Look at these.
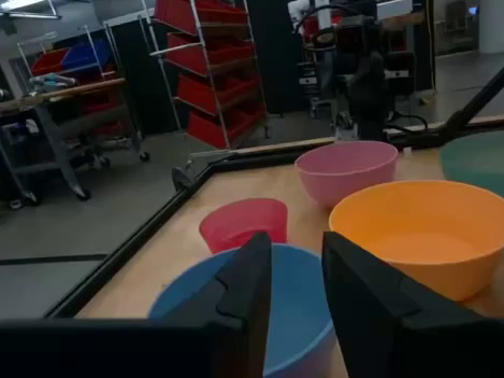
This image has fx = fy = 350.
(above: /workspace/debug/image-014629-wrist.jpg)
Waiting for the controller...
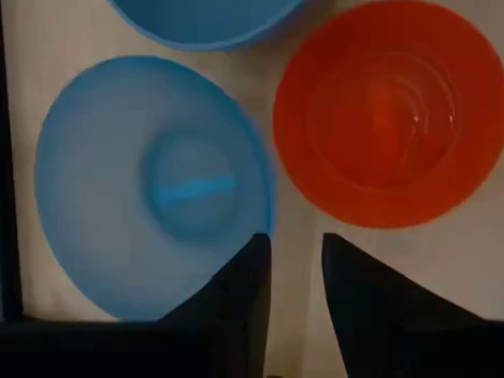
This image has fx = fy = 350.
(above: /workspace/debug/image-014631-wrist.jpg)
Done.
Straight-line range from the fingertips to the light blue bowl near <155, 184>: 0.205 metres.
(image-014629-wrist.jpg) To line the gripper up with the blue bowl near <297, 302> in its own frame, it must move 0.159 metres down.
